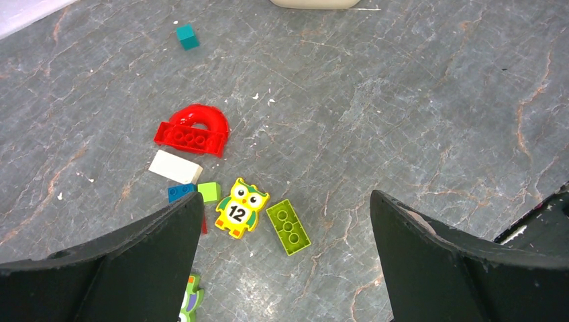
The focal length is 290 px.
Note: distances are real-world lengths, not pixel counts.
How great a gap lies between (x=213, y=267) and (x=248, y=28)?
0.373m

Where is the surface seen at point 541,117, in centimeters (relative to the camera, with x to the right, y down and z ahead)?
(36.1, -6.4, 41.2)

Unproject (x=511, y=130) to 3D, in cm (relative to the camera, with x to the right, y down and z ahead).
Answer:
(31.6, -4.5, 40.8)

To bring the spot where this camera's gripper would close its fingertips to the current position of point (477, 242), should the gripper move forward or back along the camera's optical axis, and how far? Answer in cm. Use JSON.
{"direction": "back", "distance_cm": 6.6}

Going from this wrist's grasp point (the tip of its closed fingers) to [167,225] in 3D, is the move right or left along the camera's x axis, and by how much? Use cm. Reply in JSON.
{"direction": "left", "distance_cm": 4.2}

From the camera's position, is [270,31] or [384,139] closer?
[384,139]

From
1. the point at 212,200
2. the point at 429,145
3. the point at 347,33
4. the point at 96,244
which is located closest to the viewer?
the point at 96,244

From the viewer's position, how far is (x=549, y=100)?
0.418 meters

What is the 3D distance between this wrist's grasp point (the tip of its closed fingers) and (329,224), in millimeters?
248

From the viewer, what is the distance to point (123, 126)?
0.436m

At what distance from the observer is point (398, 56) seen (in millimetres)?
450

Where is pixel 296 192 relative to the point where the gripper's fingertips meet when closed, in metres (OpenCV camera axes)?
(0.013, 0.023, 0.247)

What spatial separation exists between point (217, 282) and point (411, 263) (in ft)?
1.061

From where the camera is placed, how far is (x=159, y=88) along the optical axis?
452mm

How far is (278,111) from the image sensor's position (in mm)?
432

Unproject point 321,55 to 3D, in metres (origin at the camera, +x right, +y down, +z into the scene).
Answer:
(0.051, -0.168, 0.456)

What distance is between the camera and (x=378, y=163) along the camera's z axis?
40.3 centimetres

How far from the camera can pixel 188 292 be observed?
13.73 inches

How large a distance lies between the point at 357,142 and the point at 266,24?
0.249 metres

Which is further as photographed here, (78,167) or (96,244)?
(78,167)

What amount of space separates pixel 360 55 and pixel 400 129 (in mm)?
134

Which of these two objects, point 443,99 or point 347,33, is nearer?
point 443,99

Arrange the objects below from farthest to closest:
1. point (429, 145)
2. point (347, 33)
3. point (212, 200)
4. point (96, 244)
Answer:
point (347, 33) → point (429, 145) → point (212, 200) → point (96, 244)

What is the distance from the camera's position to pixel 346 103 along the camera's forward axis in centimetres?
43.0

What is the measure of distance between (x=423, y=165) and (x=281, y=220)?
0.210 m

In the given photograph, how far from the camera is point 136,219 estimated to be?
0.395 m

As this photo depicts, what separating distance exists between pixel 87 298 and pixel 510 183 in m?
0.471
